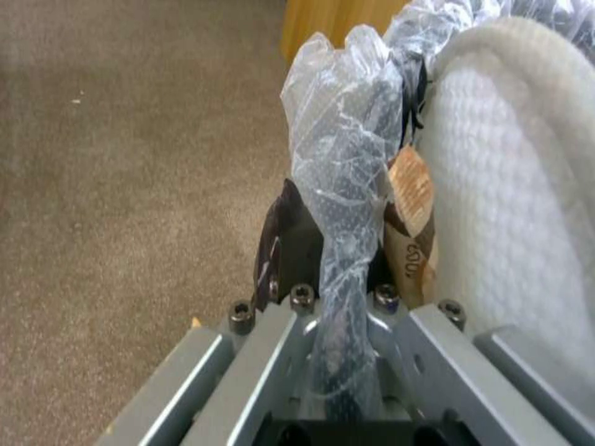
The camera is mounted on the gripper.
**Let me know the depth of pixel (473, 87). I need it in millimetres. Tell me briefly.**
Estimated at 114 millimetres.

**How far is pixel (398, 68) from where the picture was taken in millimetres? Answer in a sentence.**
That's 125 millimetres.

**What depth would a depth sensor at the camera report for pixel (66, 362) in millimetres? Answer in a sentence.**
It's 331 millimetres away.

